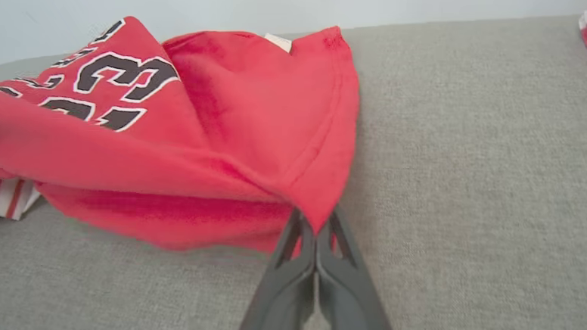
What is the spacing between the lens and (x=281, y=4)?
0.590m

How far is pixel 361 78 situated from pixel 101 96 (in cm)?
18.5

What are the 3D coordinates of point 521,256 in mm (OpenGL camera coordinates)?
(104, -41, -155)

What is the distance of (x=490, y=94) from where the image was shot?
0.815ft

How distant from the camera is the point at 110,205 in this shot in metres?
0.202

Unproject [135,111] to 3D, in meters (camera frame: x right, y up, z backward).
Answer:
(-0.091, 0.030, -0.225)

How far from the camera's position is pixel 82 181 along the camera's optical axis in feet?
0.611

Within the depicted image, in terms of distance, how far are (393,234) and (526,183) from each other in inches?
3.08

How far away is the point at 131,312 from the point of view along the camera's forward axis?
18.4 cm

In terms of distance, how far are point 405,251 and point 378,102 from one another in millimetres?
131

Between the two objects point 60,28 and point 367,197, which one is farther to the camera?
point 60,28

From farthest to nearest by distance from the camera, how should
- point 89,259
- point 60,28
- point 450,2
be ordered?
point 60,28
point 450,2
point 89,259

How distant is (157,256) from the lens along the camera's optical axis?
0.205 metres

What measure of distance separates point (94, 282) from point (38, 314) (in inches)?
1.28

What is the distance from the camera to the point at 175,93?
23.6 centimetres

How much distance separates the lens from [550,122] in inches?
8.44

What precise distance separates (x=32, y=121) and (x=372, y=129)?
0.188m

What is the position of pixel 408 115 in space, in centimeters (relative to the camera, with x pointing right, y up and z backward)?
(7.8, 3.4, -24.8)

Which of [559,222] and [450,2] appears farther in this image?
[450,2]

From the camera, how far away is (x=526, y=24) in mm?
343

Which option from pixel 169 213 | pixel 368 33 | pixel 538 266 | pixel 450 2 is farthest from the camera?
pixel 450 2

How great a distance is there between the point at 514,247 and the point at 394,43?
249 mm

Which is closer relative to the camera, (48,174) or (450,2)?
(48,174)
